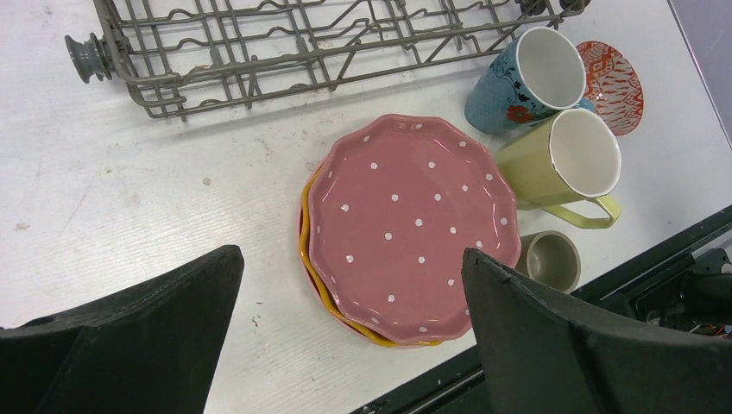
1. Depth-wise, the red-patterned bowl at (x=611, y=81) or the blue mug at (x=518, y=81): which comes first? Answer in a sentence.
Of the red-patterned bowl at (x=611, y=81) and the blue mug at (x=518, y=81), the camera is closer to the blue mug.
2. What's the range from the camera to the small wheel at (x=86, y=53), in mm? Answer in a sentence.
From where the picture was taken, the small wheel at (x=86, y=53) is about 234 millimetres away.
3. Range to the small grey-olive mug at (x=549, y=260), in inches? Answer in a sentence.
In camera coordinates, the small grey-olive mug at (x=549, y=260) has a depth of 15.9 inches.
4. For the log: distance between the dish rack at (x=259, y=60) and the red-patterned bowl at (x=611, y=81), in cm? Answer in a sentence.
The 3D distance between the dish rack at (x=259, y=60) and the red-patterned bowl at (x=611, y=81) comes to 42.6 centimetres.
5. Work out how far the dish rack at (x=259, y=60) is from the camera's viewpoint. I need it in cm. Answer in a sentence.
Relative to the camera, the dish rack at (x=259, y=60) sits at a depth of 33.2 centimetres.
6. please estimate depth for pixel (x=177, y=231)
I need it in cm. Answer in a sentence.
The depth of pixel (x=177, y=231) is 31.7 centimetres.
